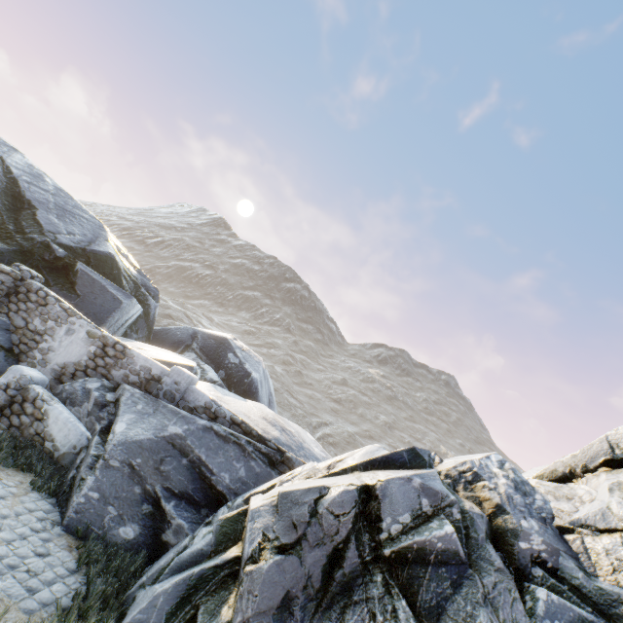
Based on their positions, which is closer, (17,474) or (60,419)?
(17,474)

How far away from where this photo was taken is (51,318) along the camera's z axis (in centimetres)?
937

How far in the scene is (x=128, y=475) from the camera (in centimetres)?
643

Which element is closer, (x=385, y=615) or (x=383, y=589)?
(x=385, y=615)

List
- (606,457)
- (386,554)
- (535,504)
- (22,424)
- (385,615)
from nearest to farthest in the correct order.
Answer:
1. (385,615)
2. (386,554)
3. (535,504)
4. (606,457)
5. (22,424)

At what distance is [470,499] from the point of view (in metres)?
4.92

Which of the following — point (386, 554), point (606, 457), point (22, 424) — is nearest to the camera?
point (386, 554)

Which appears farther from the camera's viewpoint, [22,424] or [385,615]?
[22,424]

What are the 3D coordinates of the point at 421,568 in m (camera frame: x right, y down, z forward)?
(1.38, 3.22, 3.89)

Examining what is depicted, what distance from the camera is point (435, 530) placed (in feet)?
13.4

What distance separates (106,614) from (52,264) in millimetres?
12174

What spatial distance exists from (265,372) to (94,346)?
531 inches

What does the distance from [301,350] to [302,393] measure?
26031 mm

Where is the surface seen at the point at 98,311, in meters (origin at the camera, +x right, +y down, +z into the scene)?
(-8.43, -0.02, 12.35)

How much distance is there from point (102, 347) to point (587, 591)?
11.0 metres

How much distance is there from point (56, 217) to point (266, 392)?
1420 centimetres

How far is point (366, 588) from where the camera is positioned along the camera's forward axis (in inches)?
147

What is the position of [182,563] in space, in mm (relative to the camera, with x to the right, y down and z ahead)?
(-2056, 4011, 4965)

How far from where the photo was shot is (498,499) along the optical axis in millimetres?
4723

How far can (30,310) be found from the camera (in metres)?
9.45

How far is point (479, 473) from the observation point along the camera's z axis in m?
5.33

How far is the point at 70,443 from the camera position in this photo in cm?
735

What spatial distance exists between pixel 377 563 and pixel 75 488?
6.03 metres
